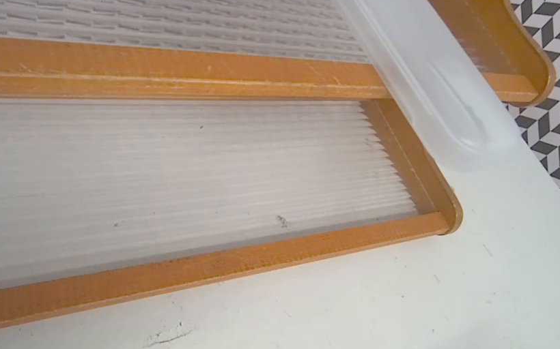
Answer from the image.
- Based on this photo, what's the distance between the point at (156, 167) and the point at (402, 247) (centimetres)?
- 25.0 cm
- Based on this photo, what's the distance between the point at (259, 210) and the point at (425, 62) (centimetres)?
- 16.7 cm
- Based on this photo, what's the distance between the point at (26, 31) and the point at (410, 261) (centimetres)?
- 37.8 cm
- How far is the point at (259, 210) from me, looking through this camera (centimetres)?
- 38.9 cm
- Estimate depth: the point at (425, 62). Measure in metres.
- 0.302 m
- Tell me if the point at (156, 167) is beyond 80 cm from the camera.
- no
